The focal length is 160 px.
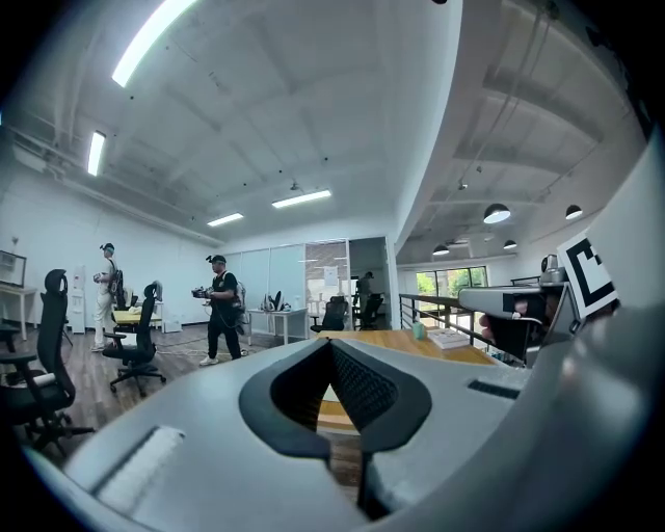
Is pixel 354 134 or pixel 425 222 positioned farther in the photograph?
pixel 425 222

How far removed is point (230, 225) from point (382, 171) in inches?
191.09

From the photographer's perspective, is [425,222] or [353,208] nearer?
[353,208]

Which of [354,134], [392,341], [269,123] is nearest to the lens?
[392,341]

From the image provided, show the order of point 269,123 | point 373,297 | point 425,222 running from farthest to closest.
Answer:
point 425,222
point 373,297
point 269,123

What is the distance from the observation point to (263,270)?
4057mm

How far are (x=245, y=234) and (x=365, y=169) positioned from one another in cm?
381.1

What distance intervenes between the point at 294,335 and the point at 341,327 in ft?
4.46

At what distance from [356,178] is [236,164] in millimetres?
2672

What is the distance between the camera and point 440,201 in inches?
138.19

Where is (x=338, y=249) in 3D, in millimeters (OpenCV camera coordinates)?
(218, -306, 3686)

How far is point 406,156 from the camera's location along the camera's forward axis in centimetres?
168.0

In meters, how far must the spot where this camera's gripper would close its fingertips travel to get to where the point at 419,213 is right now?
2.39

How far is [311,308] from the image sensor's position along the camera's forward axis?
3.58 metres

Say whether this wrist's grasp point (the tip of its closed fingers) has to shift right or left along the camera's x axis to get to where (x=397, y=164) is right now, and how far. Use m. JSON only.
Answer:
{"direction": "right", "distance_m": 1.146}

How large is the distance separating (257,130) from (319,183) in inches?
71.70

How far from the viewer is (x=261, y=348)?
8.839 ft

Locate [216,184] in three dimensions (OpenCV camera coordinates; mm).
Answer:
(-2753, -1925, 3117)

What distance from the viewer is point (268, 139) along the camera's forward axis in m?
2.25

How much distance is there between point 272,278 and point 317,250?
1.39 m

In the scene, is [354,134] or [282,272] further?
[282,272]

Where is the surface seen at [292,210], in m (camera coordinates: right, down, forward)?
(-1.010, -1.453, 4.151)

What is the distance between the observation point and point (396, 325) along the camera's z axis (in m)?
3.02

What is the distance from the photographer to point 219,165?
102.34 inches

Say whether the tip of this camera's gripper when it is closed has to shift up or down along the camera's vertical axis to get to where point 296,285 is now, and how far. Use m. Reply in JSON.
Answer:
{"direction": "down", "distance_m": 0.497}

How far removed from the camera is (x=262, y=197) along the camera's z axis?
3662 mm

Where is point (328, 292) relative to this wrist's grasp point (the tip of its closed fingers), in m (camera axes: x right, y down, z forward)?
(-0.012, 0.633, 3.443)
